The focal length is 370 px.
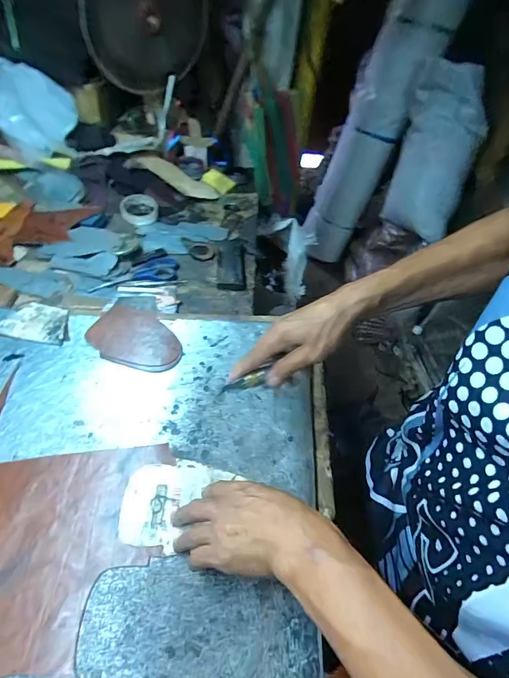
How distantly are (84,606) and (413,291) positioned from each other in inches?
17.74

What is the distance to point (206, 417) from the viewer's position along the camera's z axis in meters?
0.487

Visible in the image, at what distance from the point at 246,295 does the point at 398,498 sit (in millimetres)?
419

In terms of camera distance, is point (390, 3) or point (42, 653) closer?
point (42, 653)

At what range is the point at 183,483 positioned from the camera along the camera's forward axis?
427mm

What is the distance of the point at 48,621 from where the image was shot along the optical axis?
336mm

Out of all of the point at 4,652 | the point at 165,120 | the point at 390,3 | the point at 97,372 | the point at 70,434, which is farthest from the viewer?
the point at 390,3

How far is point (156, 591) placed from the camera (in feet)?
1.171

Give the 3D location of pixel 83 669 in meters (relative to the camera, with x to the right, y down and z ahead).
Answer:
(-0.148, 0.286, 0.317)

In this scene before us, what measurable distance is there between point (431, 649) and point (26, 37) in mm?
1333

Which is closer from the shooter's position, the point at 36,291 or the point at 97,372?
the point at 97,372

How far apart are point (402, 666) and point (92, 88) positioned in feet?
4.247

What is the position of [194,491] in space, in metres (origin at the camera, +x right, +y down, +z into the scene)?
(-0.068, 0.175, 0.420)

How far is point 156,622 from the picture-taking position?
1.117 feet

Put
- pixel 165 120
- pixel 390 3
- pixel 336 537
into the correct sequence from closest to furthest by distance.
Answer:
pixel 336 537, pixel 165 120, pixel 390 3

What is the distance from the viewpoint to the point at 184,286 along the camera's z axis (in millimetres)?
703

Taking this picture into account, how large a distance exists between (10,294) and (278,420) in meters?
0.535

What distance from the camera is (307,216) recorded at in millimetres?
2241

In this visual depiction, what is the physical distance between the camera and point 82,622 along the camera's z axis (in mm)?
337

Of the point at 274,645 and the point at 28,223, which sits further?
the point at 28,223

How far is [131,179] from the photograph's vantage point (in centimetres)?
95.7

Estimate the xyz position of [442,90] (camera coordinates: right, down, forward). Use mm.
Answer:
(777, -1028, 1512)

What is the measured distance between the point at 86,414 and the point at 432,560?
1.394 ft
